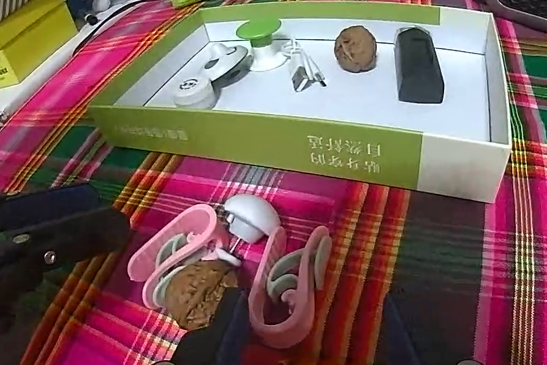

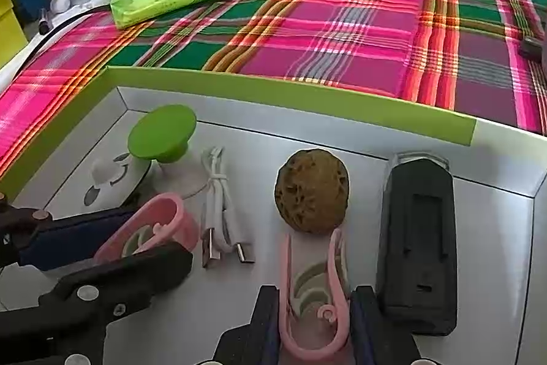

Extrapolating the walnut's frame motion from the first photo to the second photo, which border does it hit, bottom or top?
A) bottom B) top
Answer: A) bottom
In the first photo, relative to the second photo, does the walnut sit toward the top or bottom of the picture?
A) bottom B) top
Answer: B) top
